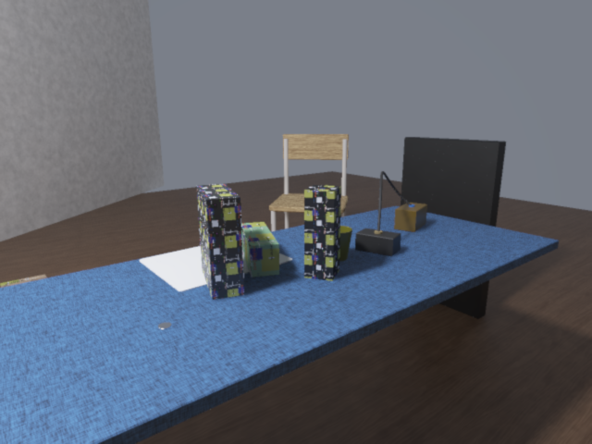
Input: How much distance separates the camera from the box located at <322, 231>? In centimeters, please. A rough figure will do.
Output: 92 centimetres
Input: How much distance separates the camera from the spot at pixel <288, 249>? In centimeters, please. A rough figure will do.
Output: 117 centimetres
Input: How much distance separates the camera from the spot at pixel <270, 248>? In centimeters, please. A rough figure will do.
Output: 95 centimetres
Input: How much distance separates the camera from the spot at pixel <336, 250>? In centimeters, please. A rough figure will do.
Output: 95 centimetres
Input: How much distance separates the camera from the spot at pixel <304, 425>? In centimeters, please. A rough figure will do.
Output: 134 centimetres
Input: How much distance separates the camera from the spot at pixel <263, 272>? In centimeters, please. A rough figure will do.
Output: 96 centimetres
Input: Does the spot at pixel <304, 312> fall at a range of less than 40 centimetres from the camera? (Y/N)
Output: N
